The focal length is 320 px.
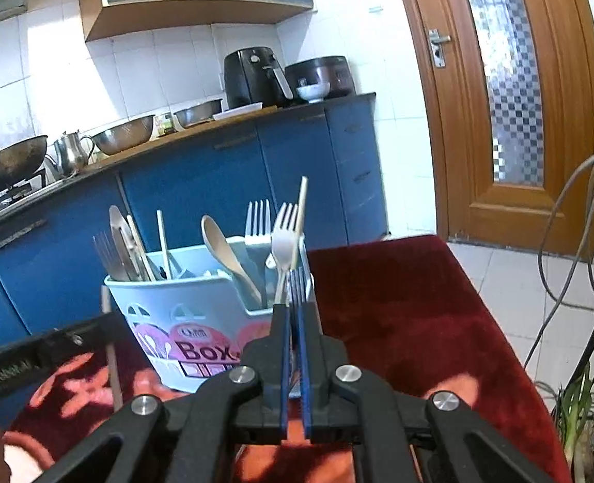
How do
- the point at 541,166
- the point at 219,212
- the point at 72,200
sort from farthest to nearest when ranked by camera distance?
the point at 541,166 → the point at 219,212 → the point at 72,200

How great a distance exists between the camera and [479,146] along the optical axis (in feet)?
4.023

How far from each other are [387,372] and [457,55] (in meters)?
1.379

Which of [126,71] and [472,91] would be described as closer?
[126,71]

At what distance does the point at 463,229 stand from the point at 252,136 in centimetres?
114.0

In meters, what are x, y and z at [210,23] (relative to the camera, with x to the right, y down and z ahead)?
(-0.423, -1.073, 1.253)

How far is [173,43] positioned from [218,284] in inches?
55.35

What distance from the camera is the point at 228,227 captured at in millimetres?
946

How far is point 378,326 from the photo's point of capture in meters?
0.343

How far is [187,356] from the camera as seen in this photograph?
27.2cm

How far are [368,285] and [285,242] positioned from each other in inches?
7.53

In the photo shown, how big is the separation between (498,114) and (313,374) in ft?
4.824

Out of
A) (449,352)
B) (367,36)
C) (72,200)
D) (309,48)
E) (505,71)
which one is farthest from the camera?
(309,48)

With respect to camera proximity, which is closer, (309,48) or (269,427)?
(269,427)

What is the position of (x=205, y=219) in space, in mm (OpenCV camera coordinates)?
(-79, -19, 266)

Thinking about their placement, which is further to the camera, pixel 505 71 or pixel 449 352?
pixel 505 71

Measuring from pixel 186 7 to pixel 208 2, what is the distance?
9.0cm

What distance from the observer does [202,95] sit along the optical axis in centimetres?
133.2

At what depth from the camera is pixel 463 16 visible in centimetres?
96.8

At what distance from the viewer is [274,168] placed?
1.056 m

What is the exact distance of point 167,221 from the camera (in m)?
0.789

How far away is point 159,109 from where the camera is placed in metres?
1.186

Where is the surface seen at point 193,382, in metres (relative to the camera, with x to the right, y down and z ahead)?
(-0.105, 0.145, 0.291)
